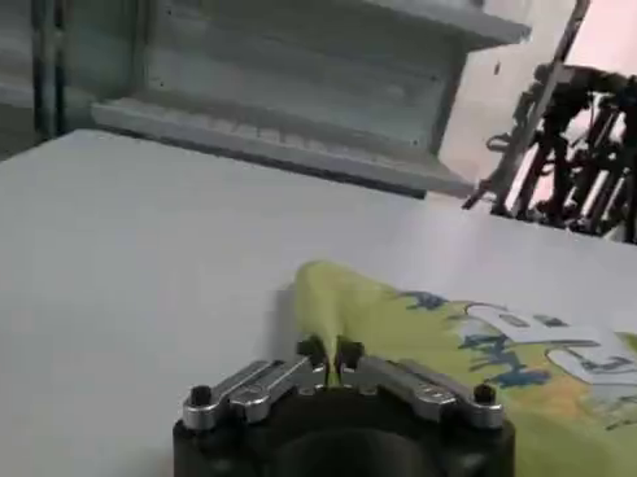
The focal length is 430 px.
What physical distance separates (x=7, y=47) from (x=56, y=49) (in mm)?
555

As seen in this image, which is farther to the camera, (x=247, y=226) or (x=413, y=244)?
(x=413, y=244)

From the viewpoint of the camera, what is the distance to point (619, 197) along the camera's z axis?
4.642 ft

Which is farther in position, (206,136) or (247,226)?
(206,136)

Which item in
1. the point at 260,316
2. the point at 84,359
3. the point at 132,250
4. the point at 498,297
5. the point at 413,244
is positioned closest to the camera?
the point at 84,359

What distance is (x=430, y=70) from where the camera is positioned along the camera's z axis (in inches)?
51.33

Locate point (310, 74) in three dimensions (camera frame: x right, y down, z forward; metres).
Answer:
(-0.024, -0.486, 1.271)

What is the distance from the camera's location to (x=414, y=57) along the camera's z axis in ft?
4.212

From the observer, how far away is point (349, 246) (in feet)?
1.263

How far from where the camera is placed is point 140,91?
1161mm

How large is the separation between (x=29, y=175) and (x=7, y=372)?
24.6 centimetres

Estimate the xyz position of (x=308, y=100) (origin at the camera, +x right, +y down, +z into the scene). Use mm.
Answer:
(-33, -418, 1299)

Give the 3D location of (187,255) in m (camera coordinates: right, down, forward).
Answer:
(-0.093, 0.012, 0.300)

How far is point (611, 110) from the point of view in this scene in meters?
1.033

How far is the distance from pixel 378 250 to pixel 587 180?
112.1 centimetres

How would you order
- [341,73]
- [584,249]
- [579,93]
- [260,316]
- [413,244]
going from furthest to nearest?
1. [341,73]
2. [579,93]
3. [584,249]
4. [413,244]
5. [260,316]

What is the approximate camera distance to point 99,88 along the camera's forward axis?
969 millimetres

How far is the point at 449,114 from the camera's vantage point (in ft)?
4.429

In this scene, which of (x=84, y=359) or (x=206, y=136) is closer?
(x=84, y=359)

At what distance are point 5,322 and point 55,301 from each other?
26 millimetres

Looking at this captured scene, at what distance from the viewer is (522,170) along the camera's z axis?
129.4cm

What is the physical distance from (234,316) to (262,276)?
55 millimetres

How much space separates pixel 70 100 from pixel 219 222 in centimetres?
67.9
